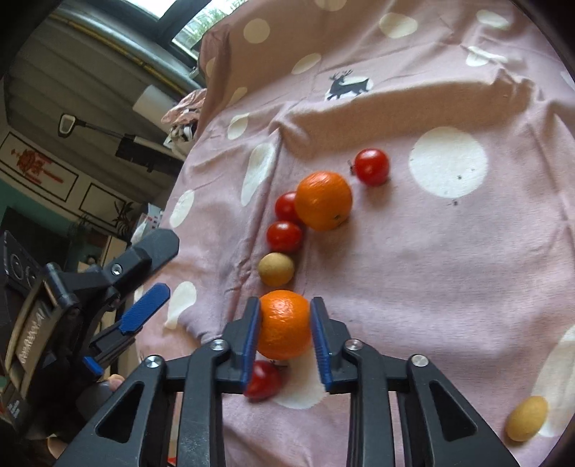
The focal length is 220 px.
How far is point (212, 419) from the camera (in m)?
0.044
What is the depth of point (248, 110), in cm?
34.3
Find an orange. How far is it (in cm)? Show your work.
Location: (324, 198)
Opposite edges: (299, 216), (348, 184)
Apparent size = √((348 − 299)² + (216 − 184)²) = 59 px
True size ≈ 4.0 cm
Depth = focal length × true size ÷ apparent size = 220 × 4.0 ÷ 59 = 14.9 cm
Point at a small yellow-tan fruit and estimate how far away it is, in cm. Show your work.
Location: (276, 268)
Opposite edges: (260, 275), (293, 263)
Apparent size = √((293 − 260)² + (275 − 263)²) = 35 px
True size ≈ 2.6 cm
Depth = focal length × true size ÷ apparent size = 220 × 2.6 ÷ 35 = 16.3 cm
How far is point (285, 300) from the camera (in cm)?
11.9
